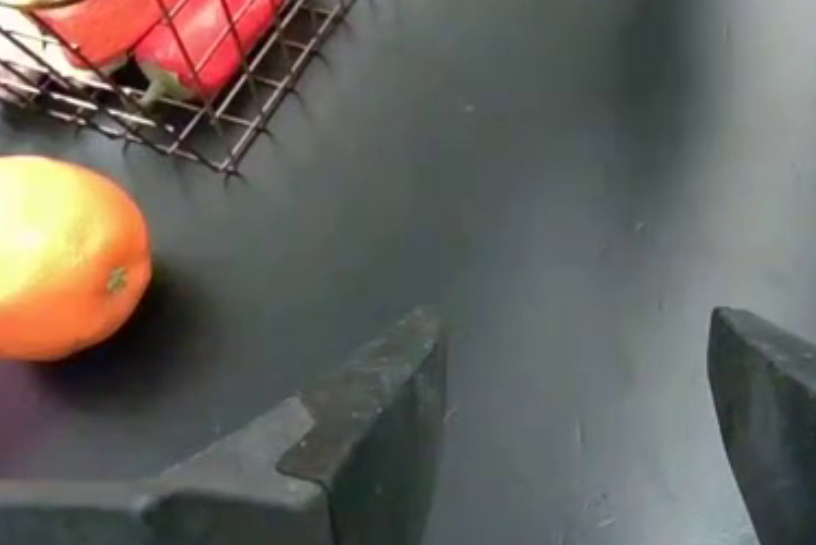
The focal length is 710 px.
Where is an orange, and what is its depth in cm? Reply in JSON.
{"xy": [18, 259], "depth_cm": 22.0}
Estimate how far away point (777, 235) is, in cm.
28.1
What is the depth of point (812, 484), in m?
0.075
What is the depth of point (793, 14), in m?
0.348
